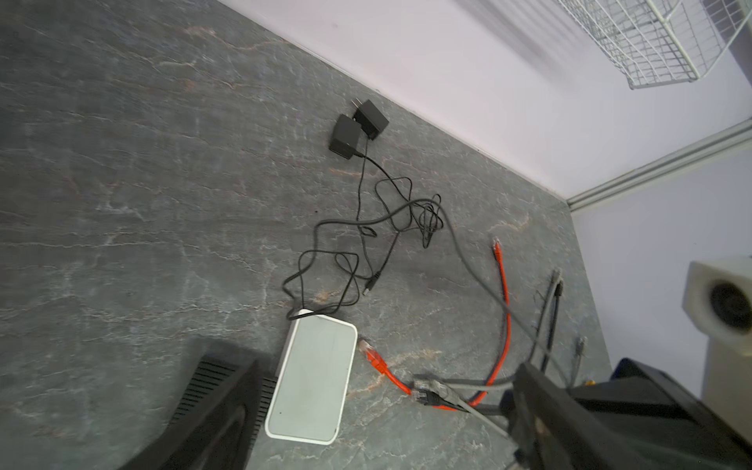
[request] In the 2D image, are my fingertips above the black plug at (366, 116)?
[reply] no
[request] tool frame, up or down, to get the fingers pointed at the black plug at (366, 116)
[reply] up
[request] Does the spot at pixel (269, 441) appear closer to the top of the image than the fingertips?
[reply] no
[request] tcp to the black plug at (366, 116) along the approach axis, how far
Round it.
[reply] 15 inches
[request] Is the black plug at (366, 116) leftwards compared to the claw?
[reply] yes
